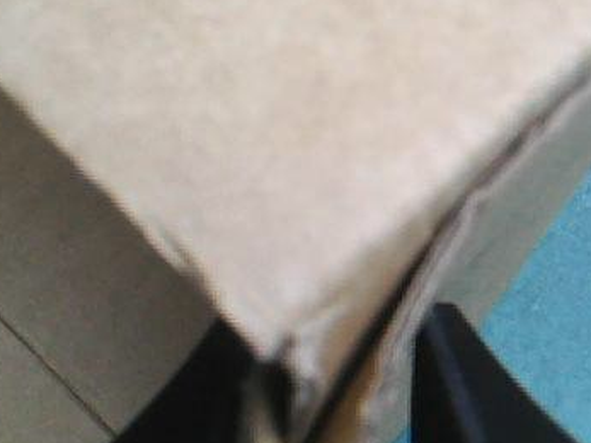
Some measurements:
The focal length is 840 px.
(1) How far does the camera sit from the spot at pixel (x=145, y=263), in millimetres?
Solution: 268 mm.
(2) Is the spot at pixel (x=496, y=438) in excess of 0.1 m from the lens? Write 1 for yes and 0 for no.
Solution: 0
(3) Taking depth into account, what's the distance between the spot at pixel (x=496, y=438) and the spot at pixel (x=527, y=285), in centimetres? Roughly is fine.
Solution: 18 cm.
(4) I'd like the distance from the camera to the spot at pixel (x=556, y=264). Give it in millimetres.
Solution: 261 mm.
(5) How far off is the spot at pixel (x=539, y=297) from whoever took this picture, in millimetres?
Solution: 259 mm.
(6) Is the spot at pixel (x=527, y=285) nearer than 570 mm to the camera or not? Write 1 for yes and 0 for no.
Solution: 1
